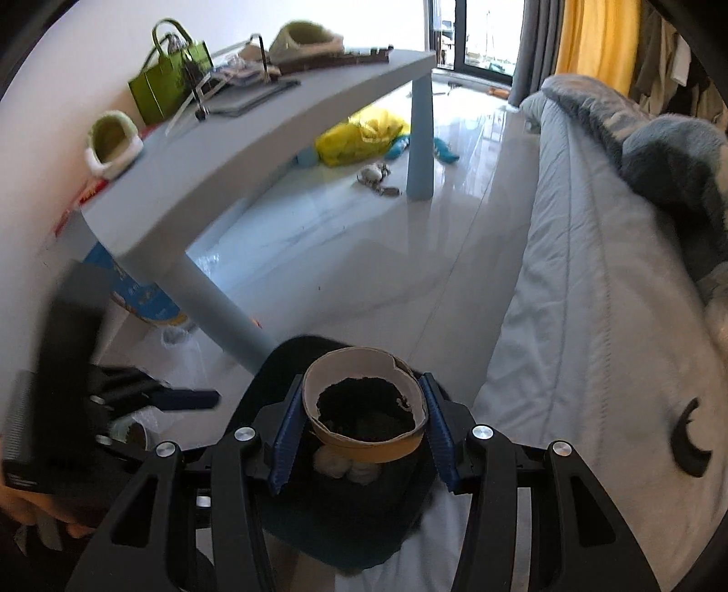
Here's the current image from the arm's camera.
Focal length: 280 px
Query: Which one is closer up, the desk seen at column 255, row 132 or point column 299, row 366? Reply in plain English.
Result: Comparing the desk seen at column 255, row 132 with point column 299, row 366, the nearer to the camera is the desk seen at column 255, row 132.
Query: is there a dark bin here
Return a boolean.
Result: true
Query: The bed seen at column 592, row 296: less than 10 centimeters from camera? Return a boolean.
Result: false
